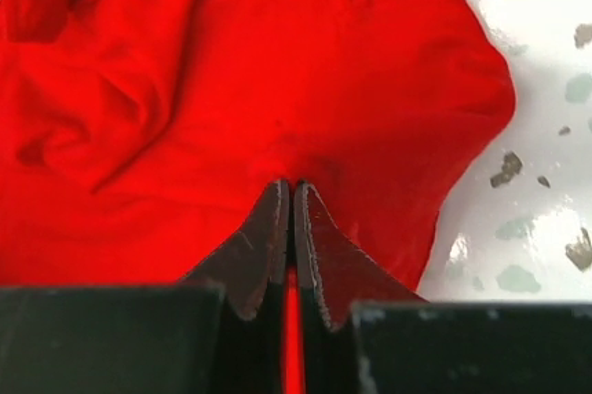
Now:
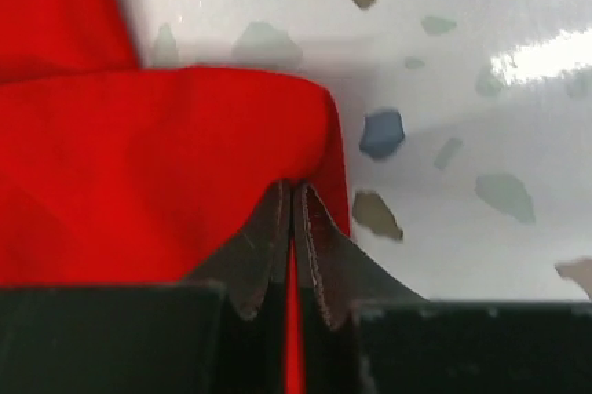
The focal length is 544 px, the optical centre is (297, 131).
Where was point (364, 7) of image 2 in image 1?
[581, 269]
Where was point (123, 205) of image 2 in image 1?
hidden
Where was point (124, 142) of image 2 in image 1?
hidden
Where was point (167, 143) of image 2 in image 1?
hidden
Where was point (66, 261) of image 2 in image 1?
hidden
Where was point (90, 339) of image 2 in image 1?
on the gripper
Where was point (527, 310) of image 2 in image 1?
on the gripper
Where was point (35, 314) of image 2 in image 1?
on the gripper
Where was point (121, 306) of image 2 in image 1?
on the gripper
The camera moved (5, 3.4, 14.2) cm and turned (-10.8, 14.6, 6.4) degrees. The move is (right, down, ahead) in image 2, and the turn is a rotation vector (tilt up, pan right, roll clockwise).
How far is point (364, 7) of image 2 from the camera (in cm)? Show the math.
Match in image 1: (581, 269)
Lens distortion: small
With the camera's turn undone = (581, 269) rotated by (10.8, -14.6, -6.4) degrees = (424, 134)
Parallax in y = 134 - 7 = 127 px
Pixels from centre = 134 - 131 = 3 px
Depth = (focal length * move down - pixels from centre * move ahead) / parallax = (544 * 3.4 - 3 * 14.2) / 127 = (1849.6 - 42.6) / 127 = 1807 / 127 = 14.2 cm
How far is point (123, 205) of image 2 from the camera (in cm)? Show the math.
Match in image 1: hidden, so can't triangulate
Depth by eye: about 16.5 cm
